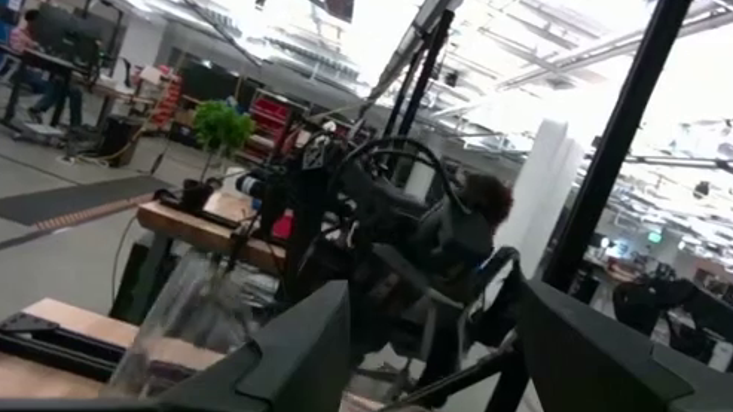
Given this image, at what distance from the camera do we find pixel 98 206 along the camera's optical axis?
14.507 feet

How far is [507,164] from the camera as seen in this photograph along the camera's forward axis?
5492 mm

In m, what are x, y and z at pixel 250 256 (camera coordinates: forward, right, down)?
(1.754, -0.412, 0.182)

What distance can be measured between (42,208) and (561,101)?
498.0 centimetres

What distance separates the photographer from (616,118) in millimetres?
695

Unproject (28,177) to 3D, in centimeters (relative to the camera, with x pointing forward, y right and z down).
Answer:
(449.1, -300.8, -24.8)

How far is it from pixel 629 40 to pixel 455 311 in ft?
14.30

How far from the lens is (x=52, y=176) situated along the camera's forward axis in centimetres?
478.6

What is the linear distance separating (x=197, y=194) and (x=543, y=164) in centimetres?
392.2

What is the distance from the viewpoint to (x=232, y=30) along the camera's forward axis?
18.719 feet

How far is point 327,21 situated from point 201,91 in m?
1.68

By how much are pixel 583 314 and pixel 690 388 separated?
0.03 meters

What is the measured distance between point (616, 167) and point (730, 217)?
5239 millimetres

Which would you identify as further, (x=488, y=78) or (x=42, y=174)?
(x=488, y=78)

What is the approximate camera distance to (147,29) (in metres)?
5.78

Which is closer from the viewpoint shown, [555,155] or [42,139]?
[555,155]

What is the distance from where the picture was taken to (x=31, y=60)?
18.363 ft

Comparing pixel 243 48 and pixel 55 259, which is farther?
pixel 243 48

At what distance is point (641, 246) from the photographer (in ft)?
16.55

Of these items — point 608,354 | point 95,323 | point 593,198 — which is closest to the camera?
point 608,354

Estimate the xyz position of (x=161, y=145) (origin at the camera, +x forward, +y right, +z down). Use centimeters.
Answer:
(610.6, -250.6, -74.4)

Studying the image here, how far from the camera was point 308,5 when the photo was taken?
556.4 centimetres

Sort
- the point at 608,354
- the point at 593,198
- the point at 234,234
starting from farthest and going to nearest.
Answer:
1. the point at 234,234
2. the point at 593,198
3. the point at 608,354
